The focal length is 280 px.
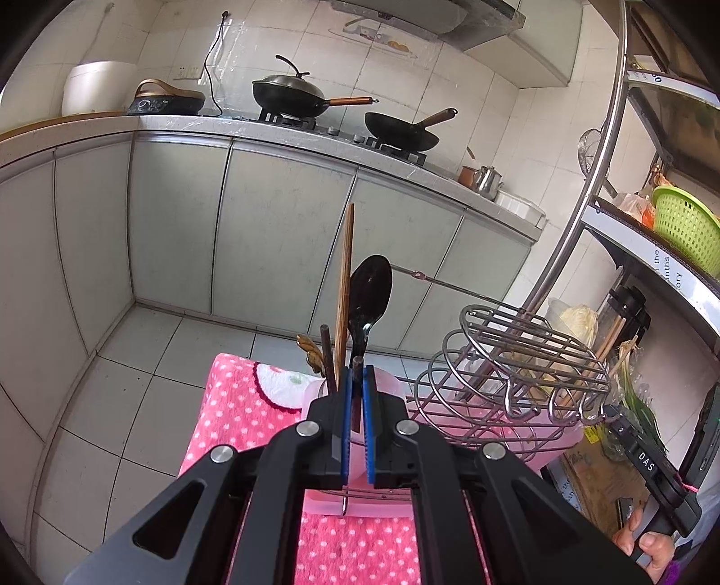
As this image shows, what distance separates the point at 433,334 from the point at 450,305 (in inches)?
6.35

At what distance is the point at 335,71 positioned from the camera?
3.181 feet

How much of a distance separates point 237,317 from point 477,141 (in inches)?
58.64

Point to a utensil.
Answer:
[357,391]

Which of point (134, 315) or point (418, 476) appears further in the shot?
point (134, 315)

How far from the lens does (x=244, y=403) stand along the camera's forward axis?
29.9cm

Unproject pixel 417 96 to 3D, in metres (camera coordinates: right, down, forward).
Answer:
(0.299, -1.045, 1.079)

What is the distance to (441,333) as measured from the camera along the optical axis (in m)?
1.193

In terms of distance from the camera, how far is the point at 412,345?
121.8 centimetres

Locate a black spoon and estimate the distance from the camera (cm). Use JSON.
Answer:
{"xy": [369, 293], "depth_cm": 17.4}

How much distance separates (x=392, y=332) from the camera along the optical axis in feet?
3.811

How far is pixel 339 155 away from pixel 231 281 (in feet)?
1.884

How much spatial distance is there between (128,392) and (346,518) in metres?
0.839

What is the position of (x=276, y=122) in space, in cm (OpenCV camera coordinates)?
(-31.6, -71.4, 87.7)

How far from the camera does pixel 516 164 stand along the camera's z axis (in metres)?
1.104

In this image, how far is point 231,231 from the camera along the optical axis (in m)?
0.825

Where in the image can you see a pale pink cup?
(314, 391)

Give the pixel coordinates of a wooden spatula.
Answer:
[344, 288]

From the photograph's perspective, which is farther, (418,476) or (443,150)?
(443,150)

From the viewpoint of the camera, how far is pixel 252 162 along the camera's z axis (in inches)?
27.90

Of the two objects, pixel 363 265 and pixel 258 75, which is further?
pixel 258 75
